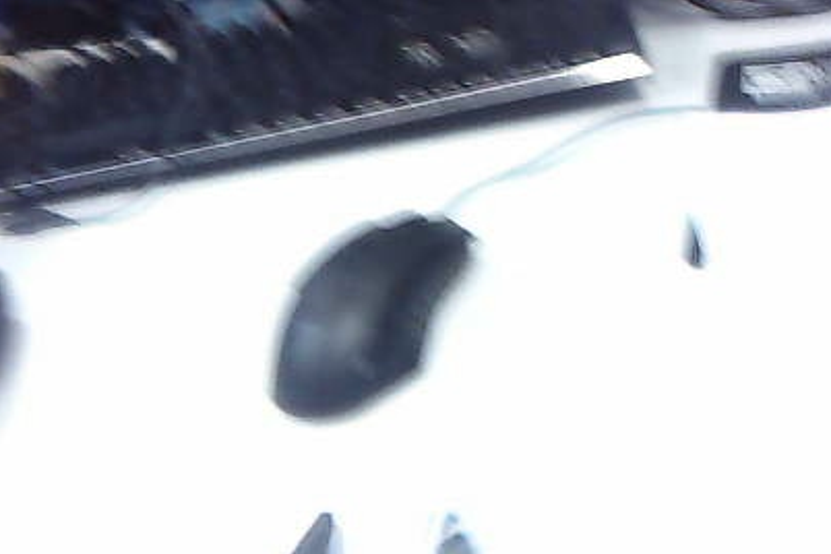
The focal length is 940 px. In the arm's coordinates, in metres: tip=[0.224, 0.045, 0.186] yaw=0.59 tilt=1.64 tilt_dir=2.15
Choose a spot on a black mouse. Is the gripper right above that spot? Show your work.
Black mouse: pixel (371, 309)
Spot straight below the gripper: below the image
Error right in the image ≈ -0.066 m
Error up in the image ≈ 0.233 m
Image right, in the arm's axes = (cos(yaw), sin(yaw)) = (cos(0.59), sin(0.59)) = (0.831, 0.556)
Image up, in the arm's axes = (-sin(yaw), cos(yaw)) = (-0.556, 0.831)
Move = error right × image right + error up × image up = -0.066 × (0.831, 0.556) + 0.233 × (-0.556, 0.831) = (-0.184, 0.157) m
Target = tip + move = (0.224, 0.045) + (-0.184, 0.157) = (0.040, 0.202) m
Distance to move = √((-0.184)² + 0.157²) = 0.242 m
Lined up (within 0.02 m)? 0.242 ≥ 0.02, so no
